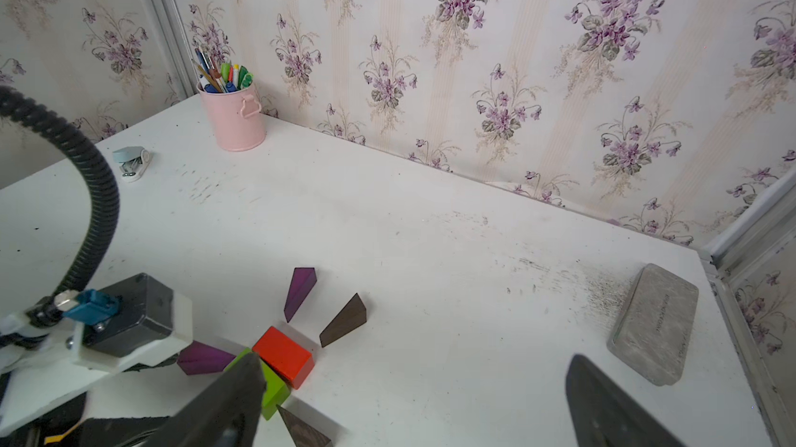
Expressed in the hand's own frame, the displacement to the green block at (x=276, y=395) is 13.4 cm left, 22.7 cm down and 13.8 cm forward.
The camera is separated from the red block at (x=288, y=359) by 34.3 cm.
The lateral offset of the red block at (x=288, y=359) from the gripper fingertips is 13.0 cm left.
